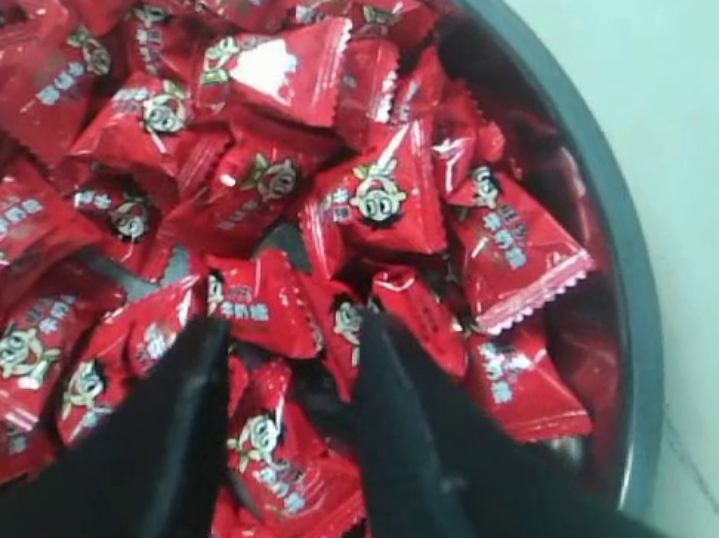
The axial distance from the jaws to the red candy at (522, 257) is 5.2 centimetres.
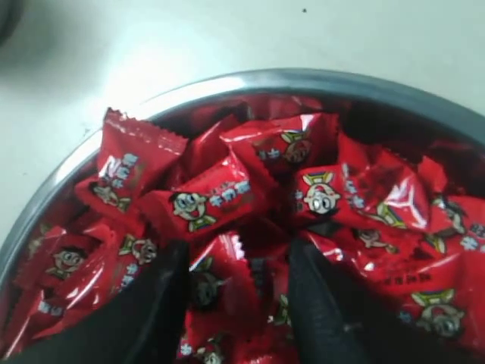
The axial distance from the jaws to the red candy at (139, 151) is 2.9 centimetres.
